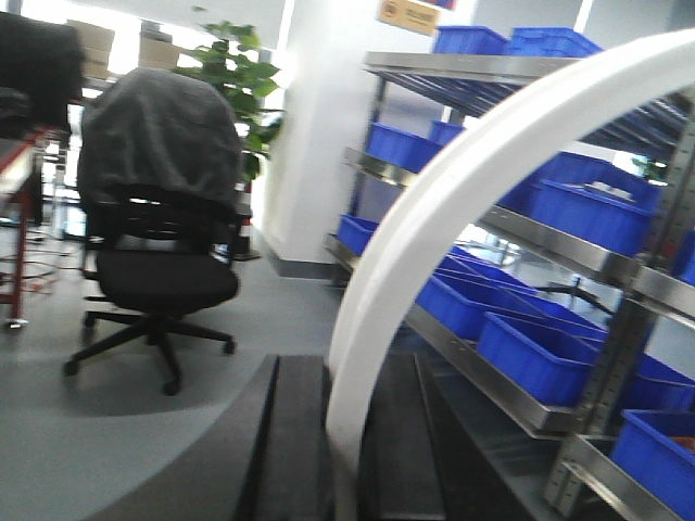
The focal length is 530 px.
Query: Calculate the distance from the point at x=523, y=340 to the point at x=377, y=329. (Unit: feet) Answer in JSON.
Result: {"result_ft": 6}
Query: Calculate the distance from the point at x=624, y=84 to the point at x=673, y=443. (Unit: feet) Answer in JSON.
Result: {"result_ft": 5}
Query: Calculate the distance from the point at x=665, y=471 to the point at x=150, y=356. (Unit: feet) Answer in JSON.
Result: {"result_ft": 6}
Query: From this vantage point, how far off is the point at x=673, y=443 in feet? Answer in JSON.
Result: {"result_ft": 4}
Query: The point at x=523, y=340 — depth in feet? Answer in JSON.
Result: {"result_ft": 6}
